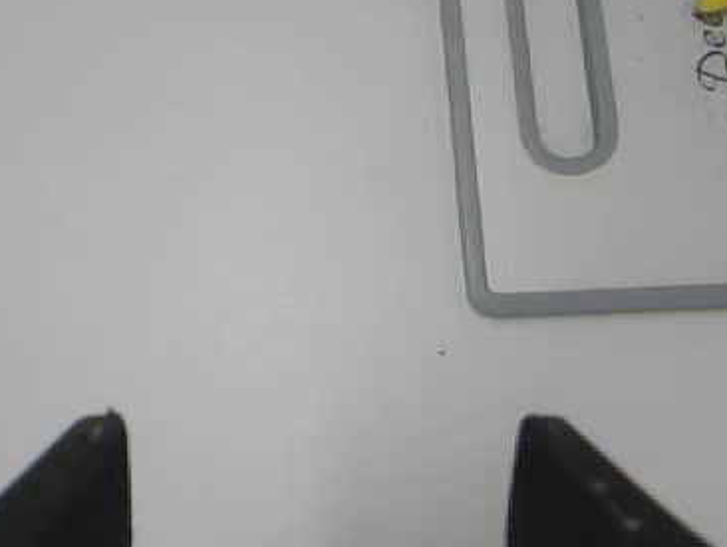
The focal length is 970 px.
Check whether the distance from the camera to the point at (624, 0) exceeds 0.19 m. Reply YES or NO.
YES
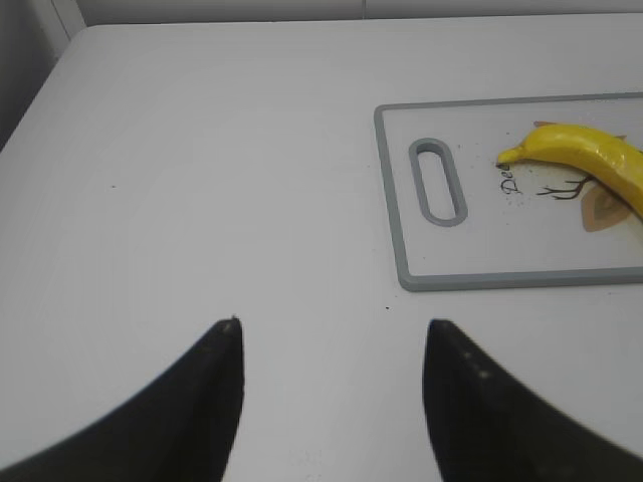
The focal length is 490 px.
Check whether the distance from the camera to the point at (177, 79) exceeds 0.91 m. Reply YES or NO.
NO
